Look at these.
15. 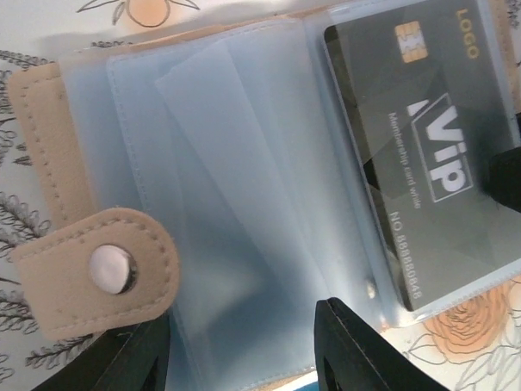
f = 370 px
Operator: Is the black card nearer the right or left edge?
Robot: Right.
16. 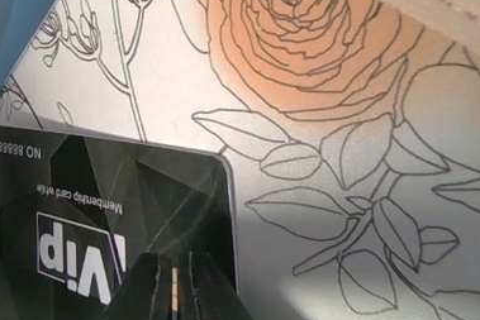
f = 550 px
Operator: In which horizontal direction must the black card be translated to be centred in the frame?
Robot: Right.
